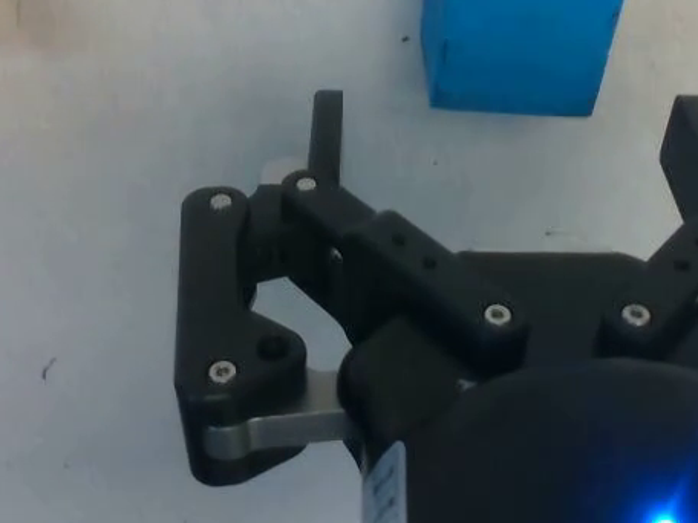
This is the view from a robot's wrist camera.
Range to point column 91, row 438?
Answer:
17.7 inches.
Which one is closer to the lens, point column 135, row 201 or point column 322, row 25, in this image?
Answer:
Point column 322, row 25.
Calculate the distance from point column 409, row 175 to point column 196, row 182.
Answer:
3.2 inches.
